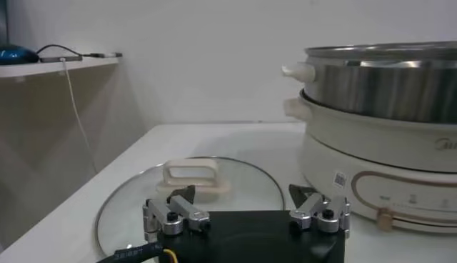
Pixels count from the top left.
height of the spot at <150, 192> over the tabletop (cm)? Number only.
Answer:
0.0
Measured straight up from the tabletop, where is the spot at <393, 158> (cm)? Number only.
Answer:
10.4
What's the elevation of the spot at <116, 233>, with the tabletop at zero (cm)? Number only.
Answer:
0.0
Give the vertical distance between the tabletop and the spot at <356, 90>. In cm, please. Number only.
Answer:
17.8
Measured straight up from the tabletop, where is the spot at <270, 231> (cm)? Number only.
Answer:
14.2
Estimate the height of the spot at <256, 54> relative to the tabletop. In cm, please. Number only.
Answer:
19.9
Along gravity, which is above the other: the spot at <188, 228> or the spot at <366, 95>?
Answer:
spot at <366, 95>
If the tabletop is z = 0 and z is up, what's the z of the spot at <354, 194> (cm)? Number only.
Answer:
4.2
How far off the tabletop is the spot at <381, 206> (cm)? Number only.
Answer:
3.9
